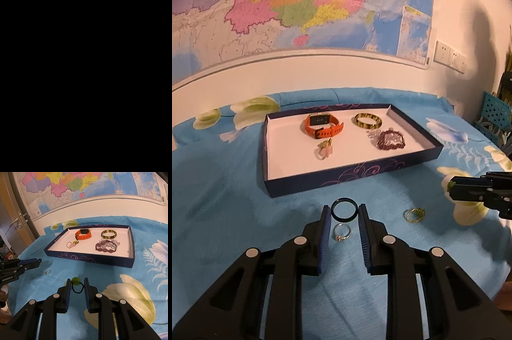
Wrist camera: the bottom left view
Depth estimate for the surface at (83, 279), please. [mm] The surface at (83, 279) sits about 174 mm away.
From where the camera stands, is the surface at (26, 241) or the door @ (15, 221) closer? It's the door @ (15, 221).
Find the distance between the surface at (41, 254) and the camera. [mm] It's roughly 316 mm from the lens.
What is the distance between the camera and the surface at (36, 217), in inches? Roughly 21.0 in from the viewpoint.
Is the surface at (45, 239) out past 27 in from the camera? no
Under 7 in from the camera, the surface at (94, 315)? yes
